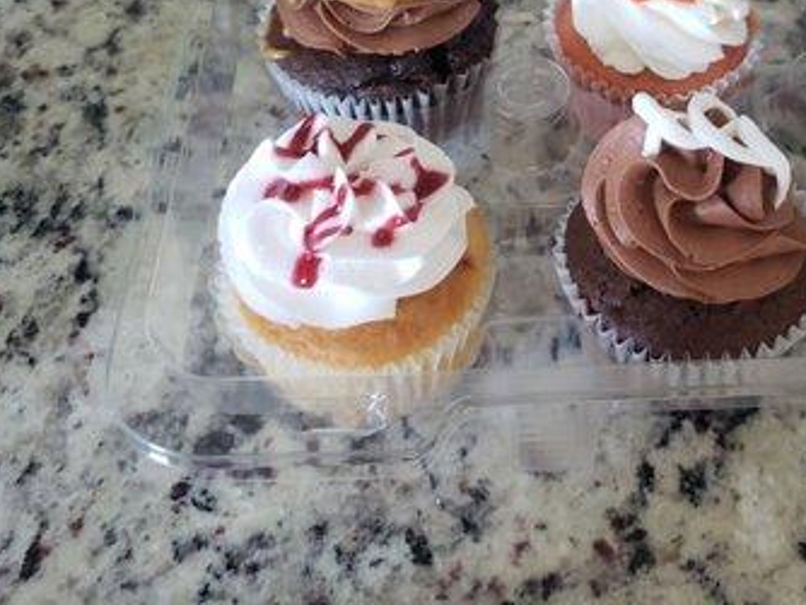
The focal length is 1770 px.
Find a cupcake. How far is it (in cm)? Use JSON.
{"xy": [353, 261], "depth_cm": 43.8}
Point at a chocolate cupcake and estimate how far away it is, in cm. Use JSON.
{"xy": [693, 239], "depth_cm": 44.6}
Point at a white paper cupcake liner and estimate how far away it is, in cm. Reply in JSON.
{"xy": [705, 365], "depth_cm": 44.7}
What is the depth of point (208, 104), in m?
0.52
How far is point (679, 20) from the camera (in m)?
0.51
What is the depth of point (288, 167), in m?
0.45
